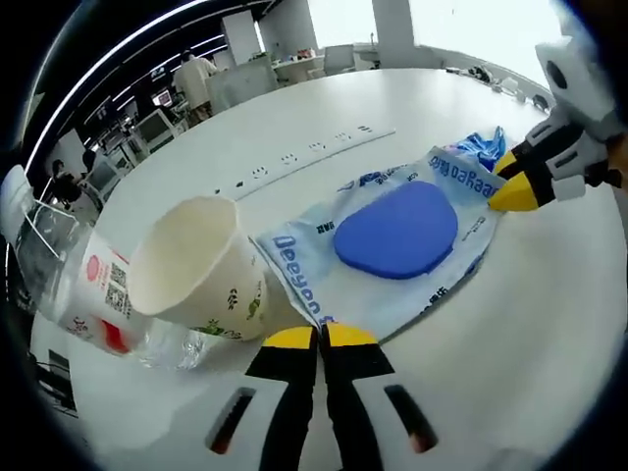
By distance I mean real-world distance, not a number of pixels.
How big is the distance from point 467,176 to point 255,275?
0.200 m

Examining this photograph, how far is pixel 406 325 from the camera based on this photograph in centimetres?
11.5

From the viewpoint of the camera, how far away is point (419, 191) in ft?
0.544

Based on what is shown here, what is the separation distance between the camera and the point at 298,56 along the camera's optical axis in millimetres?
2362

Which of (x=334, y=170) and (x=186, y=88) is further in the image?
(x=186, y=88)

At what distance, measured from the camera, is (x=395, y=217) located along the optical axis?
0.501 ft

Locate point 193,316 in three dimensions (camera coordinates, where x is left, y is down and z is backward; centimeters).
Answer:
(5.5, 3.6, -7.2)

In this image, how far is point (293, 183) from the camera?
8.80 inches

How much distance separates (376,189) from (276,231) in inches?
3.84

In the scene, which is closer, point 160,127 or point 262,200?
point 262,200

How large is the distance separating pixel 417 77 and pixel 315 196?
31.28 inches

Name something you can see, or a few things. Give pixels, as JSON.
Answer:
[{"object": "clear plastic bottle", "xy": [93, 289]}, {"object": "paper cup", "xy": [196, 270]}, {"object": "white table", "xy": [510, 324]}]

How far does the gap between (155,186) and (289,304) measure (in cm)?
40.2

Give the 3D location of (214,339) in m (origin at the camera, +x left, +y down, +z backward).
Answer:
(0.080, 0.079, -0.126)

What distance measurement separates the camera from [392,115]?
1.024 ft

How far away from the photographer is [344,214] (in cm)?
16.7

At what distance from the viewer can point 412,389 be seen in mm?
48

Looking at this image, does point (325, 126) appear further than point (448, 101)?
No
